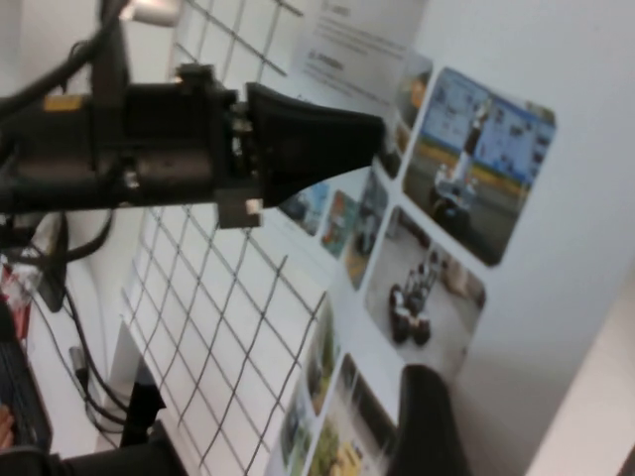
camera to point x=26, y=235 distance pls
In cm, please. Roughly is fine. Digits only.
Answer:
90
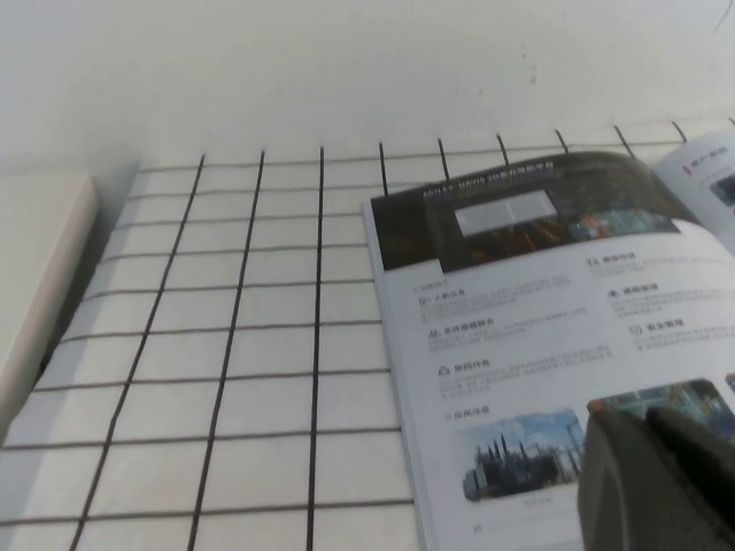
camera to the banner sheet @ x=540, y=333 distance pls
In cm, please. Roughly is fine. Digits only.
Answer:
38
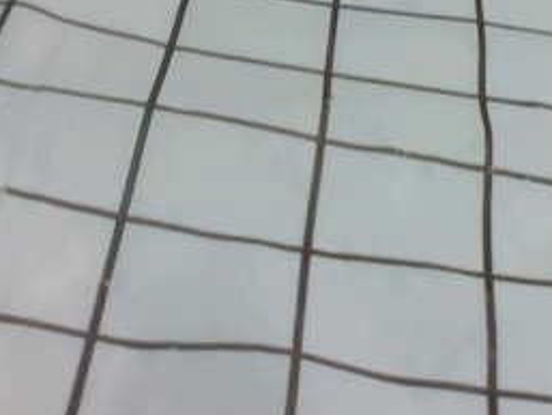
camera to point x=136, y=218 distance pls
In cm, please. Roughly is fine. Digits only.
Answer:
34
